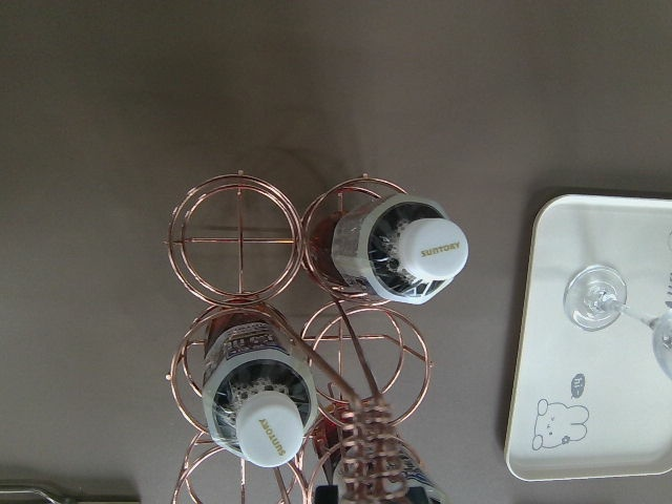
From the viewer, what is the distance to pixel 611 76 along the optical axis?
46.5 centimetres

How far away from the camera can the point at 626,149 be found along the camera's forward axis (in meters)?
0.48

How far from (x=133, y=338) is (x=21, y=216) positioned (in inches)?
5.55

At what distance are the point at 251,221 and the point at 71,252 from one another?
158mm

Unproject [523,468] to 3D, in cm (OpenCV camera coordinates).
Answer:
(20.4, 23.4, 53.2)

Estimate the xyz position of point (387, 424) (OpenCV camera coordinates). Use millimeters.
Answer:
(27, 89, 255)

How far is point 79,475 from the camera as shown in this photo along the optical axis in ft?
1.53

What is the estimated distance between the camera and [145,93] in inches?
16.18

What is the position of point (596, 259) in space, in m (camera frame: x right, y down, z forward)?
(0.266, 0.005, 0.499)

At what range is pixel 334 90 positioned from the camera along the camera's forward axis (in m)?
0.43

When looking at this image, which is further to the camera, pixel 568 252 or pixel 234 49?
pixel 568 252

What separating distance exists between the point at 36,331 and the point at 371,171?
0.33 meters

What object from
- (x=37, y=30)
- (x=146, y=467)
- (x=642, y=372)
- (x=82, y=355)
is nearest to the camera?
(x=37, y=30)

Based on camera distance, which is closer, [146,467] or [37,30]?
[37,30]

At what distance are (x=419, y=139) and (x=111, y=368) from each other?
35.4 centimetres

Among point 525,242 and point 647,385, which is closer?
point 525,242

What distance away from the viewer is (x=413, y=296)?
30.5 centimetres

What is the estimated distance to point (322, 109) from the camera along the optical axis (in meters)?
0.43

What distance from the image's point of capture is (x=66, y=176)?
415 millimetres

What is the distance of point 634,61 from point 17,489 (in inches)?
27.99

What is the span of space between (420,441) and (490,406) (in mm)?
83

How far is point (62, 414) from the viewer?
0.45 m

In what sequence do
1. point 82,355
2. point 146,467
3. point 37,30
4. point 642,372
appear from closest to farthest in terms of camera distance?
1. point 37,30
2. point 82,355
3. point 146,467
4. point 642,372
